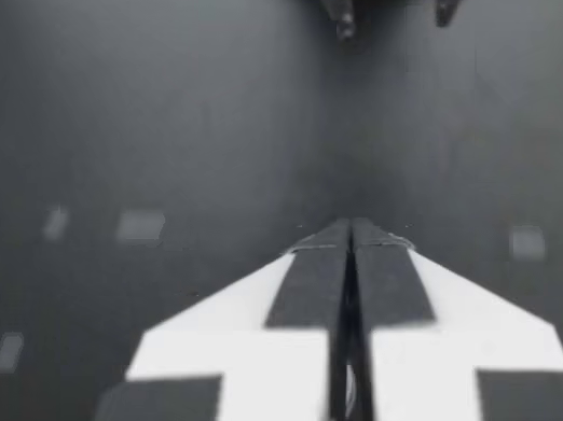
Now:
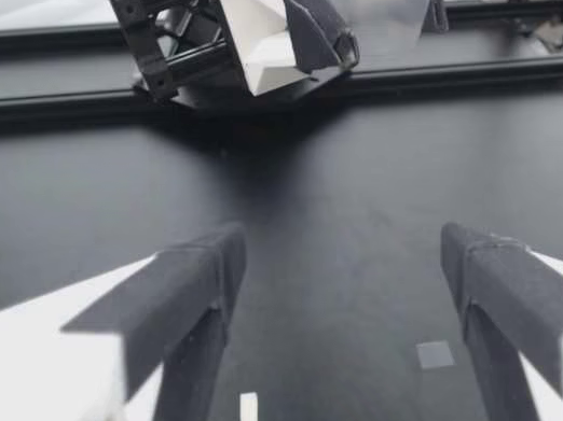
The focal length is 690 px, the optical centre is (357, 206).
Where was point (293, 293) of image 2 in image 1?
[389, 156]
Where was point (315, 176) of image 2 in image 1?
[417, 32]
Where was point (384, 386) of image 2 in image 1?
[474, 263]
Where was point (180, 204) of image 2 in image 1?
[276, 45]
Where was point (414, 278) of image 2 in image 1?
[513, 157]
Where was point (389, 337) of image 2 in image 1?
[483, 215]
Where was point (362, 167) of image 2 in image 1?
[468, 29]
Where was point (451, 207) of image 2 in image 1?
[558, 86]
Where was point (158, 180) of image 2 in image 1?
[253, 16]
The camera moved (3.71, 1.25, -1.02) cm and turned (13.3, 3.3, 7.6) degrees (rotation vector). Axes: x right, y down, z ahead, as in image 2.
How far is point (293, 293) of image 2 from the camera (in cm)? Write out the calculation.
Match in image 1: (389, 156)
Lens distortion: small
Corrected for the turn = (389, 156) rotated by (-13.3, -3.3, -7.6) degrees = (353, 316)
Shift in x = 353 − 293 = 60 px
Pixels from centre = 353 − 357 = -4 px
Depth = (focal length × move right − pixels from centre × move ahead) / shift = (690 × 3.71 − (-4) × (-1.02)) / 60 = (2559.9 − 4.08) / 60 = 2555.82 / 60 = 42.6 cm
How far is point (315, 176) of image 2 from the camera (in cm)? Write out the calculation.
Match in image 1: (417, 32)
Lens distortion: small
Corrected for the turn = (417, 32) rotated by (-13.3, -3.3, -7.6) degrees = (364, 192)
Shift in x = 364 − 315 = 49 px
Pixels from centre = 364 − 357 = 7 px
Depth = (focal length × move right − pixels from centre × move ahead) / shift = (690 × 3.71 − 7 × (-1.02)) / 49 = (2559.9 − (-7.14)) / 49 = 2567.04 / 49 = 52.4 cm
